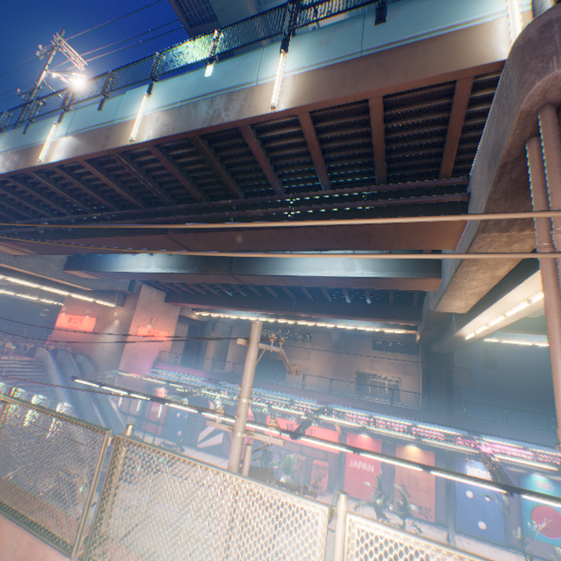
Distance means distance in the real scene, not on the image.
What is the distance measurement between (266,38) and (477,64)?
557 cm

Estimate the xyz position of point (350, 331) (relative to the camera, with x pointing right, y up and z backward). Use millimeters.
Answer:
(11242, -8272, -45250)

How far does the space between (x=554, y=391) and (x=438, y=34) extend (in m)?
7.18

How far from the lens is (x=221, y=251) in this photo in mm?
13398

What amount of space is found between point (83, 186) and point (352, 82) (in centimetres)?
1170

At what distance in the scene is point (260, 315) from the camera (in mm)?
34094

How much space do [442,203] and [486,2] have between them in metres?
4.35

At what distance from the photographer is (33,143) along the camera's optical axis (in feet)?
39.3

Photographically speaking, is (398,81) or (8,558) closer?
(8,558)

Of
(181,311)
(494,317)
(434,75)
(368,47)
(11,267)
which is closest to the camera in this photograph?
(434,75)

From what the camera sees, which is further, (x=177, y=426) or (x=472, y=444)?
(x=177, y=426)

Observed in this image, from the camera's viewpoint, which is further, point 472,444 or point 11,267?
point 11,267

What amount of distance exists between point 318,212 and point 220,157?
387cm

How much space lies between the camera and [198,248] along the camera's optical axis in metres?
13.5

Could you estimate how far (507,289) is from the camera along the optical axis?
8.91 metres

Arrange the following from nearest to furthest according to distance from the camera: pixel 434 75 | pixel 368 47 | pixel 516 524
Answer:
pixel 434 75 → pixel 368 47 → pixel 516 524

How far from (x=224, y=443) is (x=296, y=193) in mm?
24945

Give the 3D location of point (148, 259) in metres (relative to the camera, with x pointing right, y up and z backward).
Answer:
(-9.49, 1.54, -20.17)

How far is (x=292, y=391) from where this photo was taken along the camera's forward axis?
25375mm

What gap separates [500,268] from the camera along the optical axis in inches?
346

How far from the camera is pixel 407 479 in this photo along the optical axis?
20.3 meters

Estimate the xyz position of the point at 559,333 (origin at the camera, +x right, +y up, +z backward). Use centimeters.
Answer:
(399, -76, -401)

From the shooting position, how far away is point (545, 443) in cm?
1841
